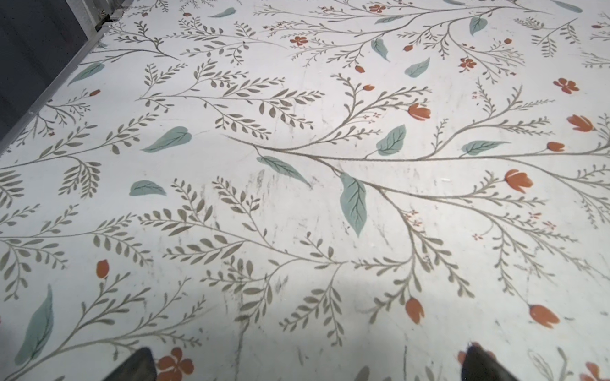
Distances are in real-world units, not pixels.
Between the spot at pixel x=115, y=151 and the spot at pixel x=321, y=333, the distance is 17.3 centimeters.
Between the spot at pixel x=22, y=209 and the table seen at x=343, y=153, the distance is 19.5 centimeters.
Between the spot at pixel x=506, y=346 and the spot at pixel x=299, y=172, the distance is 13.0 centimeters.
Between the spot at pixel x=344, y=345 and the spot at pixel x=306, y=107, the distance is 15.2 centimeters.
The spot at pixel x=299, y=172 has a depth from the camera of 19.1 centimeters.
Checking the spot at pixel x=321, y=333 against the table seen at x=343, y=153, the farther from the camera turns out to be the table seen at x=343, y=153.
